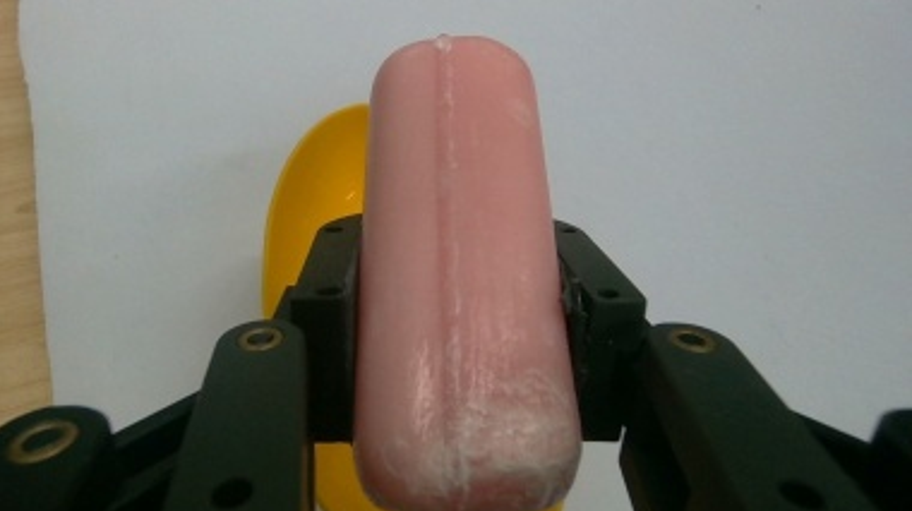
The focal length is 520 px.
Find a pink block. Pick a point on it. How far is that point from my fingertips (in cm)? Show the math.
Where the fingertips would meet: at (457, 305), depth ≈ 11.4 cm
Pink block: at (466, 445), depth ≈ 6.9 cm
Forward = object depth - fingertip depth = 6.9 - 11.4 = -4.5 cm
Right of the fingertips ≈ -0.2 cm
Down from the fingertips ≈ 1.6 cm
Straight-line distance = √(forward² + right² + down²) = √((-4.5)² + (-0.2)² + 1.6²) = 4.8 cm
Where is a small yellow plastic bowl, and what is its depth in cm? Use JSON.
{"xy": [318, 190], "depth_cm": 15.2}
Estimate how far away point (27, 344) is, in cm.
18.5
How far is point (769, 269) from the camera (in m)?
0.209
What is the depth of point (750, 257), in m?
0.211
